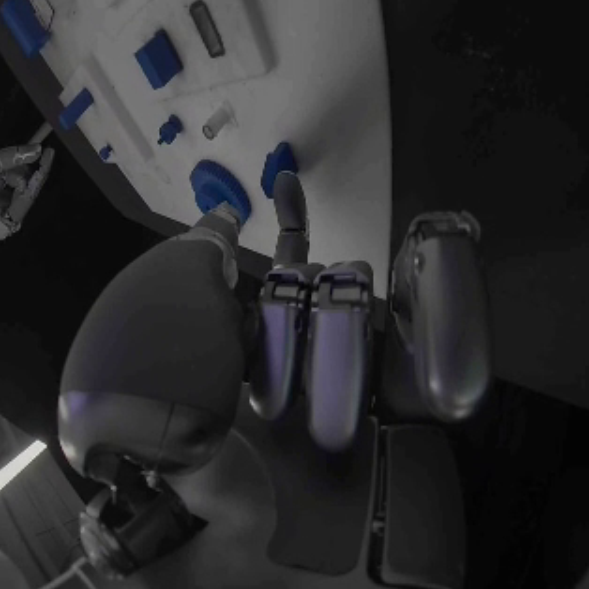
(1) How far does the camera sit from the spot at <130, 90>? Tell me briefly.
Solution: In camera coordinates, the spot at <130, 90> has a depth of 15.8 cm.
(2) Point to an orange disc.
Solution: I can't spot any orange disc.
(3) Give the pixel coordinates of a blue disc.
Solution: <216, 186>
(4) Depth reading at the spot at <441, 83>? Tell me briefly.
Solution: From the viewpoint of this photo, the spot at <441, 83> is 8.1 cm away.
